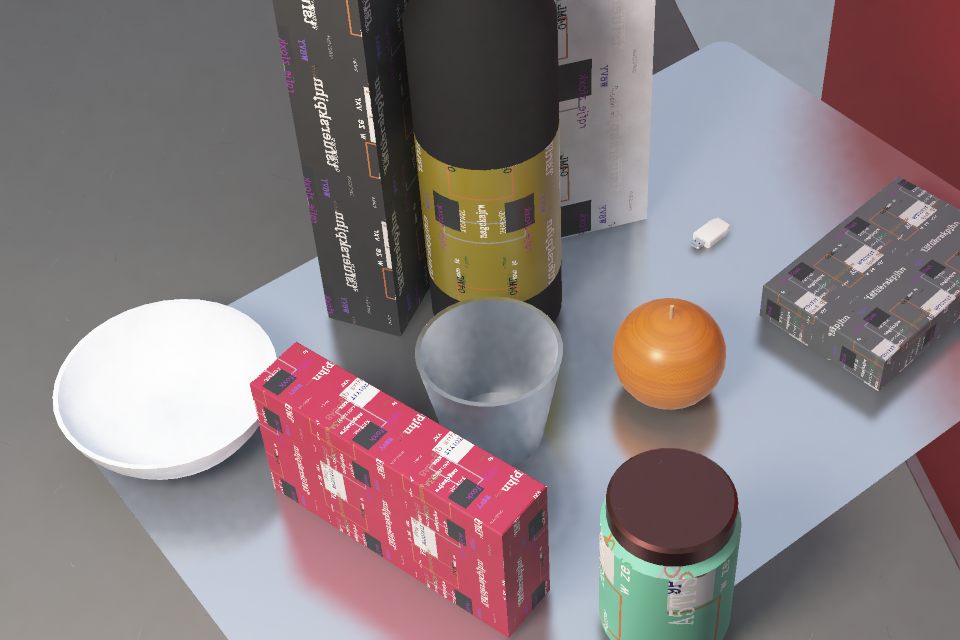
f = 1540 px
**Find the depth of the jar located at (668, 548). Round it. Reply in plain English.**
The photo places the jar located at (668, 548) at a depth of 76 centimetres.

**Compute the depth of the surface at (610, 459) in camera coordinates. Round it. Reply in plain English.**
The distance from the camera to the surface at (610, 459) is 94 centimetres.

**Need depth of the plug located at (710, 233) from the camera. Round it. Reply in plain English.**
The plug located at (710, 233) appears at a camera distance of 106 centimetres.

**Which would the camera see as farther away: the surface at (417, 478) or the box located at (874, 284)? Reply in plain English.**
Of the surface at (417, 478) and the box located at (874, 284), the more distant from the viewpoint is the box located at (874, 284).

